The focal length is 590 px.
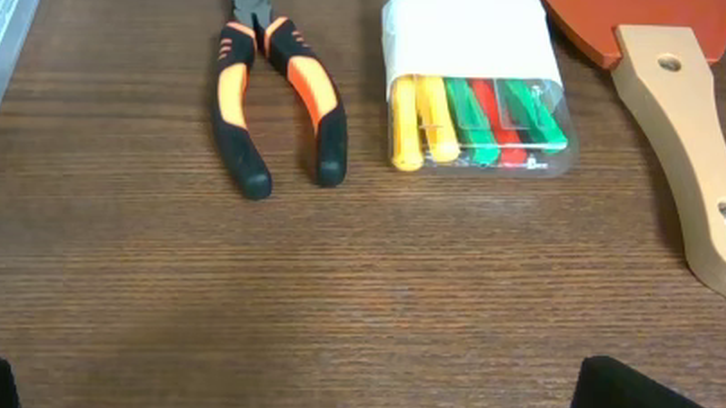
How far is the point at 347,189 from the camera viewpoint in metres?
0.238

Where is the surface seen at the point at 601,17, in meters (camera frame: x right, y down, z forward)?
(0.113, -0.090, 0.290)

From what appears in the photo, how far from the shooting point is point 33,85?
0.249m

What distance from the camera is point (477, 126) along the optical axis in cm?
23.5

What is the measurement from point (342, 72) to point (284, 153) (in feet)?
0.179

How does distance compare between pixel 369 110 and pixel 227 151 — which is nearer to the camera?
pixel 227 151

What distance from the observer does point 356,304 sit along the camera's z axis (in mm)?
212

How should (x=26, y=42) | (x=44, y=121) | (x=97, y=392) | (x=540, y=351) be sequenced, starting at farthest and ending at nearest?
(x=26, y=42)
(x=44, y=121)
(x=540, y=351)
(x=97, y=392)

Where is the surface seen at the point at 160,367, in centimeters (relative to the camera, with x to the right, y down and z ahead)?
(-6.8, 5.5, 19.2)

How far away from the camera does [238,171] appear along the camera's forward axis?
0.226 metres

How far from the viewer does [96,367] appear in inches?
7.42

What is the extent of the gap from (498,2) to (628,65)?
6.4cm

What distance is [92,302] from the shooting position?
0.200 meters

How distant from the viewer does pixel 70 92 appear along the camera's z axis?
0.249 metres

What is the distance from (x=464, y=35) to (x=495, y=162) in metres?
0.057

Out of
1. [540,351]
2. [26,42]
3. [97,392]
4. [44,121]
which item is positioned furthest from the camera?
[26,42]

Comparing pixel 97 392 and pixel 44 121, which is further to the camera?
pixel 44 121

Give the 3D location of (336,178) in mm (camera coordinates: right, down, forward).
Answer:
(-11, -10, 233)

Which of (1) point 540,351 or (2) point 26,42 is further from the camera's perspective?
(2) point 26,42

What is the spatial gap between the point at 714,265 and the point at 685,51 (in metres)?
0.106

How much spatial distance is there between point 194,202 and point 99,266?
43mm

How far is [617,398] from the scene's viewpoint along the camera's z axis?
88 millimetres

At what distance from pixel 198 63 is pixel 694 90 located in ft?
0.716
